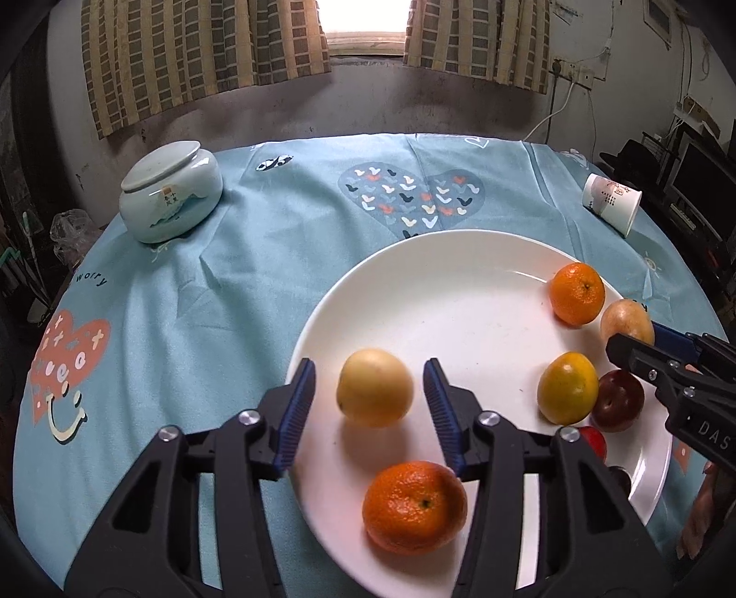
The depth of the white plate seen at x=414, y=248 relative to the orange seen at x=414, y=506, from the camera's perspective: farther.
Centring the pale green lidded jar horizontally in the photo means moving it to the right.
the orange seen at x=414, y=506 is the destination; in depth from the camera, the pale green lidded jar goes closer
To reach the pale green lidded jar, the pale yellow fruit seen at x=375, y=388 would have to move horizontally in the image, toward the left.
